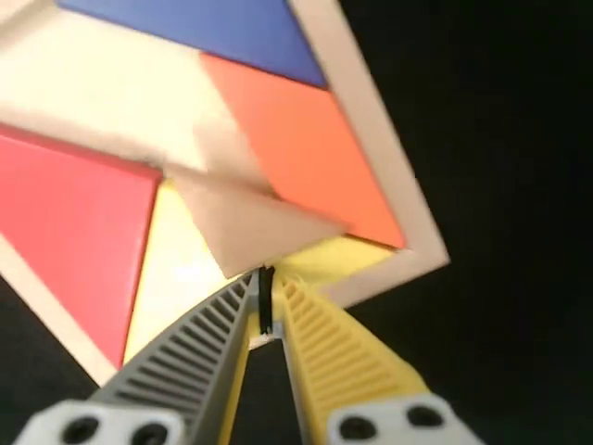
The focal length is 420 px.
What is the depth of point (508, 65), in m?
0.110
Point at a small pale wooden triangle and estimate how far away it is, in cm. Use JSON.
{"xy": [250, 229], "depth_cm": 11.9}
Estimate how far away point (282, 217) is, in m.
0.118
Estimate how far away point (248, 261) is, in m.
0.123
